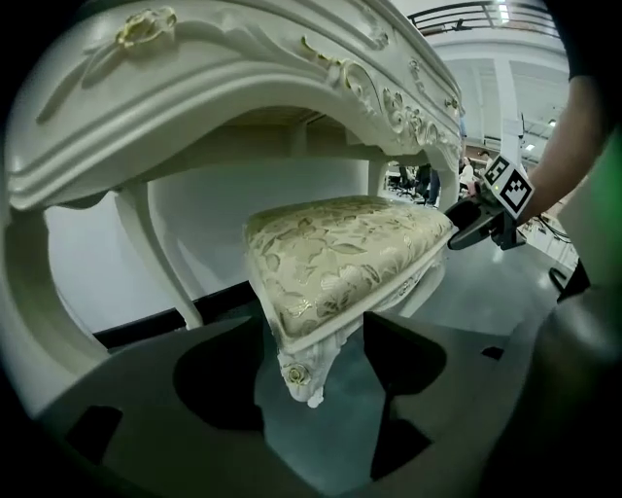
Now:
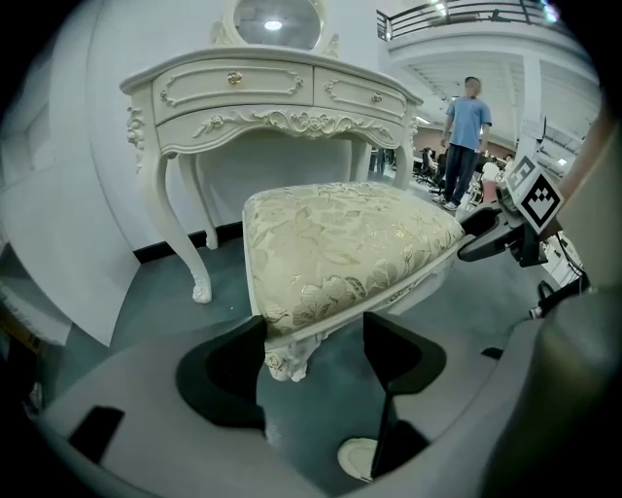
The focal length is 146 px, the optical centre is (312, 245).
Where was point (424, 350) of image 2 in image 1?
on the gripper
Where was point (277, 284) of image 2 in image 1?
moved
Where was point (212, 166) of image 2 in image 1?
[178, 211]
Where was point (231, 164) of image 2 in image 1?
[209, 206]
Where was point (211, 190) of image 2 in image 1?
[180, 248]
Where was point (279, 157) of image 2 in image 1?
[279, 189]
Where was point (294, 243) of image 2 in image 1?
moved
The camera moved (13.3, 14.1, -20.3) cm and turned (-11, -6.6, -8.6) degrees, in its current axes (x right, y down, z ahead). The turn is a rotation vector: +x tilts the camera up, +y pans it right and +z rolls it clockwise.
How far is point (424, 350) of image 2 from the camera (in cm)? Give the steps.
Same point in image 1: it moves with the camera, so can't triangulate
Depth by eye ≈ 3.8 cm
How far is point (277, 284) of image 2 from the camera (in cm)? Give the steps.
Same point in image 1: it moved, so can't triangulate
Depth by eye ≈ 9.2 cm
